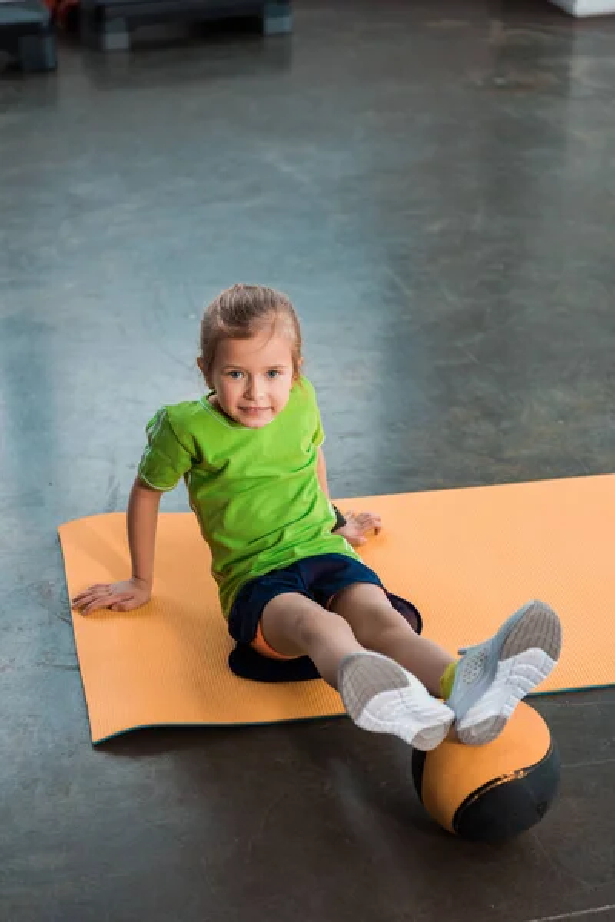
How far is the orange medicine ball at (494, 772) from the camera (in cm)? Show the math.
Edges: (423, 807), (555, 749)
Real span ≈ 21.7 cm
Span in pixels = √((555 - 423)² + (807 - 749)²) = 144 px
Focal length ≈ 1290 px
Depth = focal length · real span / span in pixels = 1290 · 21.7 / 144 = 194.4 cm
